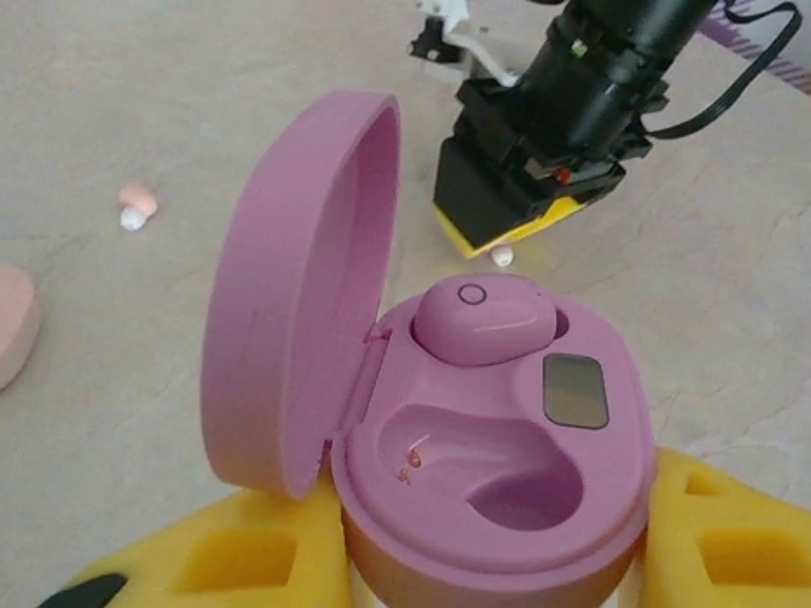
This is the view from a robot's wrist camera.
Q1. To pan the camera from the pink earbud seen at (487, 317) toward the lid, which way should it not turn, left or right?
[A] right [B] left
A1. [A] right

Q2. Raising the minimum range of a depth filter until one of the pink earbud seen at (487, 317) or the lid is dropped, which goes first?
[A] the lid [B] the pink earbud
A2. [A] the lid

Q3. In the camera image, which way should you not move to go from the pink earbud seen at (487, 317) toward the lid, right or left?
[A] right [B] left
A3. [A] right

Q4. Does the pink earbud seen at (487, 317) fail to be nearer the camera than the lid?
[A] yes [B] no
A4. [A] yes

